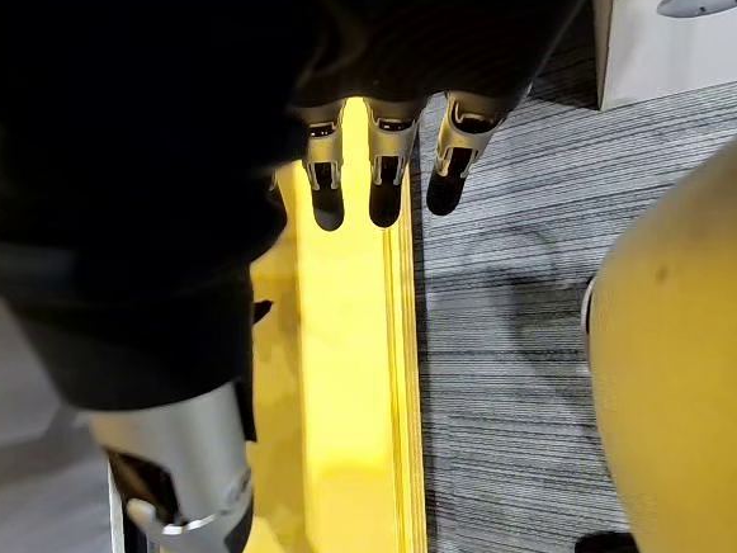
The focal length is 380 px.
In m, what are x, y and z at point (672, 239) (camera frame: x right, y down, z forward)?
(0.092, -0.011, 0.117)

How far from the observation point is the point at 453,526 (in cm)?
60.4

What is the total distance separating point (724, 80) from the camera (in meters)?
0.392

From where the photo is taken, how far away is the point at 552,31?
0.065 m

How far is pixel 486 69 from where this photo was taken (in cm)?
6.9

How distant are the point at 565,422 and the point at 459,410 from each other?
143 millimetres

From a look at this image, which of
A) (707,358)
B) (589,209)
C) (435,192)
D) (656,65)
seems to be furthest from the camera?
(589,209)

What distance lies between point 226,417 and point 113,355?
0.022m

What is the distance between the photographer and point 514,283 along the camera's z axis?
0.548 metres

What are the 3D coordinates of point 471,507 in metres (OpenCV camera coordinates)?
(0.157, 0.356, 0.585)

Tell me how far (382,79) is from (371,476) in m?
0.457

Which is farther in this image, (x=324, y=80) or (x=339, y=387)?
(x=339, y=387)

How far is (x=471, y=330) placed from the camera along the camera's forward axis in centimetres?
57.8

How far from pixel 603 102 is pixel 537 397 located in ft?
1.265

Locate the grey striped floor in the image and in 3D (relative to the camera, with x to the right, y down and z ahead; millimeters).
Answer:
(511, 345), at (205, 99, 553)

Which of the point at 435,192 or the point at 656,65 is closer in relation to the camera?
the point at 435,192

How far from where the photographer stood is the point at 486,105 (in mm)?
96

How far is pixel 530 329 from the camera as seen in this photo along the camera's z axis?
54.0 cm
